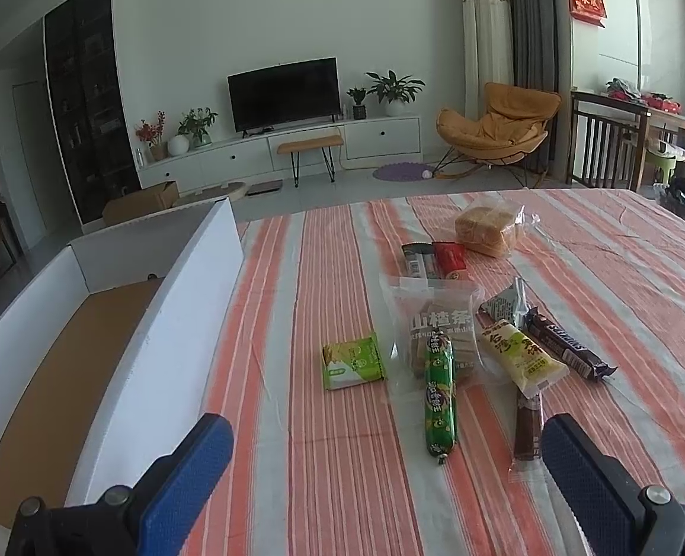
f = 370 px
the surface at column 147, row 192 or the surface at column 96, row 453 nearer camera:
the surface at column 96, row 453
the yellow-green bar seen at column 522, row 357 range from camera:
25.6 centimeters
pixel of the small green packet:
column 354, row 362
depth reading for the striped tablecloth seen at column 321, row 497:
21.5 centimeters
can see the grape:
no
